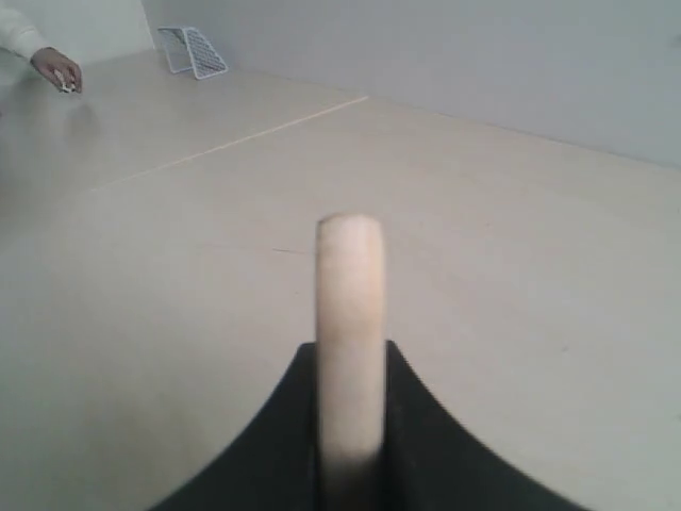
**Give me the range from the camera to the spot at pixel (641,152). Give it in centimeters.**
55.2 centimeters

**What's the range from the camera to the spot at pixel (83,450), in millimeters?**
332 millimeters

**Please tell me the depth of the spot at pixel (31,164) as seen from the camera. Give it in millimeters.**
908 millimeters

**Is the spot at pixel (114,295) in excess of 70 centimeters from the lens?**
no

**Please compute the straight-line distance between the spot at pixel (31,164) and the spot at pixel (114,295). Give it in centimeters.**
55.7 centimeters

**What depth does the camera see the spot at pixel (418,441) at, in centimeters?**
7.7 centimeters

